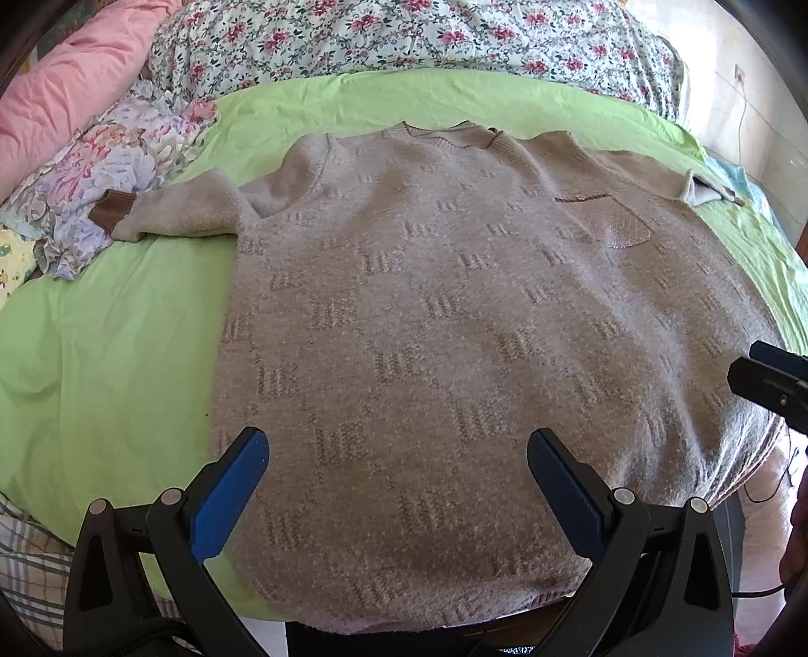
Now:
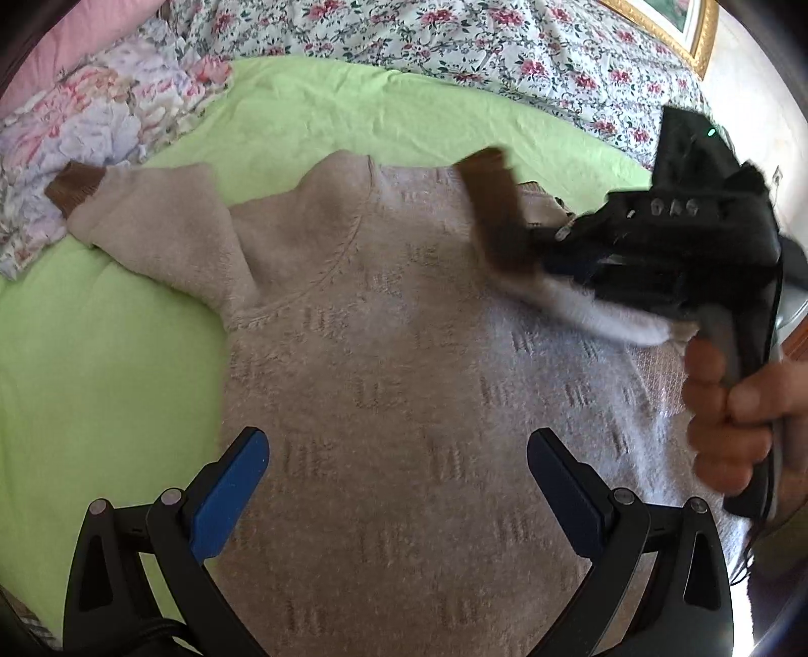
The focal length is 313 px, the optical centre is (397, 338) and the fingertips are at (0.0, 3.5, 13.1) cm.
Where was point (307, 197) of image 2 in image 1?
[287, 166]
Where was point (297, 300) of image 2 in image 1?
[283, 213]
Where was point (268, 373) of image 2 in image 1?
[264, 243]
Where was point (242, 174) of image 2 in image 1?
[242, 169]
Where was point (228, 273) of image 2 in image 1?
[237, 207]
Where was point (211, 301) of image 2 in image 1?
[229, 225]
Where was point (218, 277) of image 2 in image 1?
[231, 211]
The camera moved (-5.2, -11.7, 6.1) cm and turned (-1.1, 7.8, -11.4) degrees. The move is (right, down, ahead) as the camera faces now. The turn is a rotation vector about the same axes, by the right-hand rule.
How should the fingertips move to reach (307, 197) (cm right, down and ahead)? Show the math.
Same point in image 1: (287, 166)
Lens distortion: too large to triangulate
Depth ≈ 21.9 cm
Right of the camera ≈ -7.0 cm
Down from the camera ≈ -11.0 cm
Offset = (right, down, depth) - fingertips = (-7.0, -11.0, 21.9) - (0.0, 3.5, 13.1) = (-7.0, -14.5, 8.8) cm
Would closing now pinch that exact spot? no
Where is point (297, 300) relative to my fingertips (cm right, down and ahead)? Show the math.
Same point in image 1: (283, 213)
Lens distortion: too large to triangulate
Depth ≈ 17.0 cm
Right of the camera ≈ -5.7 cm
Down from the camera ≈ -2.2 cm
Offset = (right, down, depth) - fingertips = (-5.7, -2.2, 17.0) - (0.0, 3.5, 13.1) = (-5.7, -5.7, 3.9) cm
Would closing now pinch that exact spot? no
